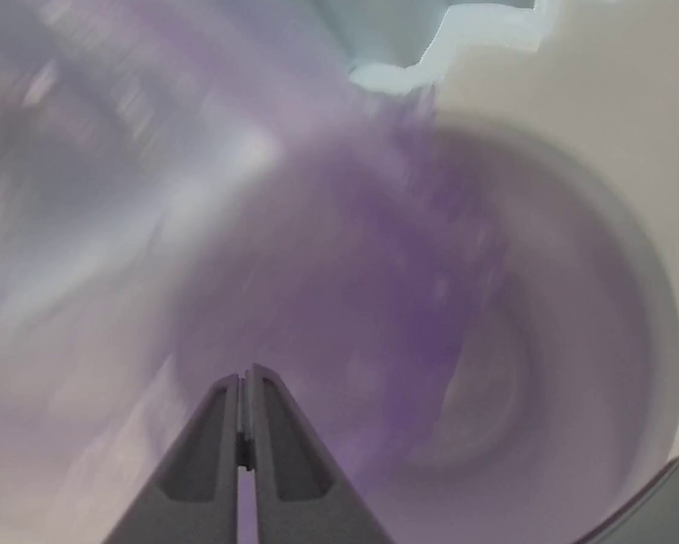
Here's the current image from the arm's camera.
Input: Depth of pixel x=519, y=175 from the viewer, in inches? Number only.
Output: 12.7
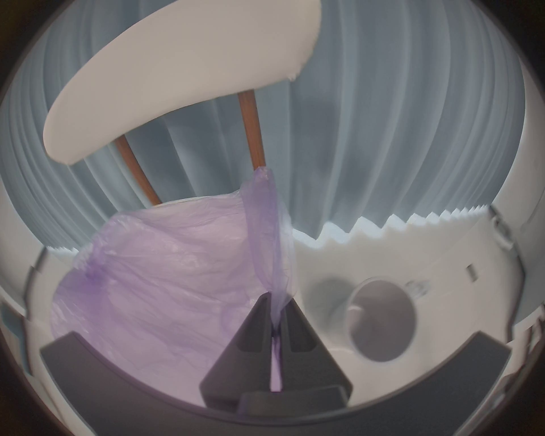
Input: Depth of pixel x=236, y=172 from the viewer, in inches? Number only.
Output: 18.6
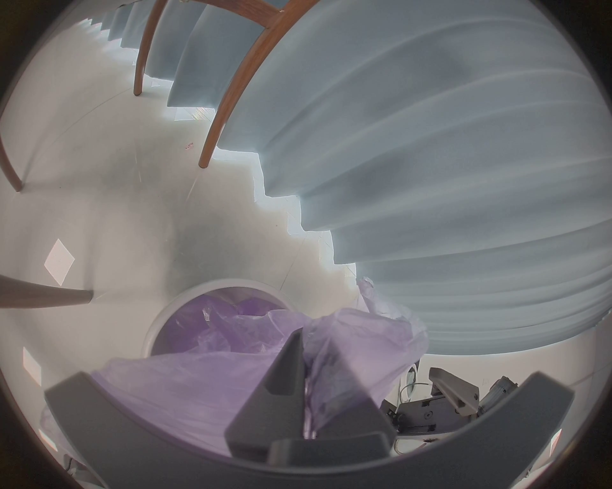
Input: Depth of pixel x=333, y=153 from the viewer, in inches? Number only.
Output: 11.9
